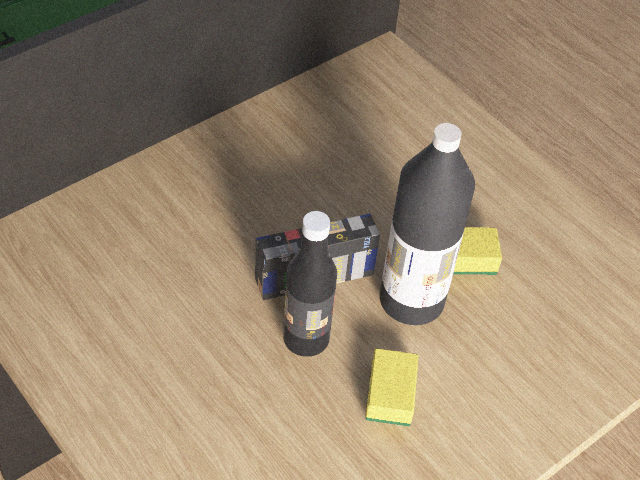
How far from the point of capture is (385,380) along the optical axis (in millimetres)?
1281

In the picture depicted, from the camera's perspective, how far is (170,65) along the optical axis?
1.465m

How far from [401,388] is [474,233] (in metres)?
0.271

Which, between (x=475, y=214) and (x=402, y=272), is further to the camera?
(x=475, y=214)

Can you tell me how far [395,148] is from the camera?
5.181 ft

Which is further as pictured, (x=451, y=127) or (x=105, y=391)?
(x=105, y=391)

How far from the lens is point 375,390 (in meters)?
1.272

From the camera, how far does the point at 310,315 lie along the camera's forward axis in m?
1.266

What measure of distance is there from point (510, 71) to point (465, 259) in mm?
1423

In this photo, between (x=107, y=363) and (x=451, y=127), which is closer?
(x=451, y=127)

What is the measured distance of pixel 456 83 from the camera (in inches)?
105.48

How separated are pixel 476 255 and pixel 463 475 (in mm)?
309

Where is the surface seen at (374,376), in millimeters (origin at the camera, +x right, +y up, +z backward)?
(66, -166, -1284)

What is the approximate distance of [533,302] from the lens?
4.633ft

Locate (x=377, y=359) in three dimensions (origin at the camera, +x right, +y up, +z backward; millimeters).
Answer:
(71, -148, -1300)

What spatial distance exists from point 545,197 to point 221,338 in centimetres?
52.7

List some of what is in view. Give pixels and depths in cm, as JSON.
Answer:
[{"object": "bottle", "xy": [427, 229], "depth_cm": 122.7}]

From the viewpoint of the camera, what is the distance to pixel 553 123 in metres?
2.607
